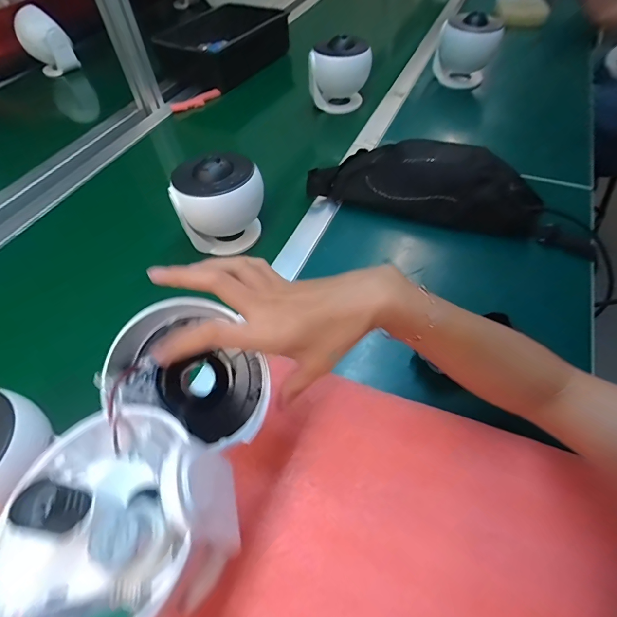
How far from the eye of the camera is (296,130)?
0.869 metres

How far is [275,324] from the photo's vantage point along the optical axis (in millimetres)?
241

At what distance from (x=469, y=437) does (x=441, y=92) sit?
2.807ft

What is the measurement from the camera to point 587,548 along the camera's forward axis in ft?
0.914

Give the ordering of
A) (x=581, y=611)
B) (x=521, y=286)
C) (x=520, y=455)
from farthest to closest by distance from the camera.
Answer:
(x=521, y=286), (x=520, y=455), (x=581, y=611)

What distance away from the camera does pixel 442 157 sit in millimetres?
522

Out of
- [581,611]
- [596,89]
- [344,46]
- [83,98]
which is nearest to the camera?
[581,611]

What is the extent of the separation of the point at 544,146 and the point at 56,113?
1.263 m

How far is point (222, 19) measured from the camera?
0.996 metres

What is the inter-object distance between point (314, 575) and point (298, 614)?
2.7cm

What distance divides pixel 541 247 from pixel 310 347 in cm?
40.2

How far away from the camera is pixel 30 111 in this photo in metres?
0.996

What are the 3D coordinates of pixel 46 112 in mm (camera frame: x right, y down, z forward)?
(-728, -545, 1026)

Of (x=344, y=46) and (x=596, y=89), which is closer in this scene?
(x=344, y=46)

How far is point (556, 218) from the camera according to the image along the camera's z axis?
49.0 cm

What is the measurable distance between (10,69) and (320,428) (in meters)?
1.257

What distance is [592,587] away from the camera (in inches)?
10.39

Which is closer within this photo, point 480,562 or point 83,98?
point 480,562

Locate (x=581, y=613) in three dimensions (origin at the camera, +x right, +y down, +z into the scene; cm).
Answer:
(18.9, 21.2, 25.6)

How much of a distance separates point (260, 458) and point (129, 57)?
817mm

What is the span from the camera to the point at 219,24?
3.295ft

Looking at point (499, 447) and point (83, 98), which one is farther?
point (83, 98)

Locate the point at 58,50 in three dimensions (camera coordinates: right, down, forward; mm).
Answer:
(-629, -649, 928)
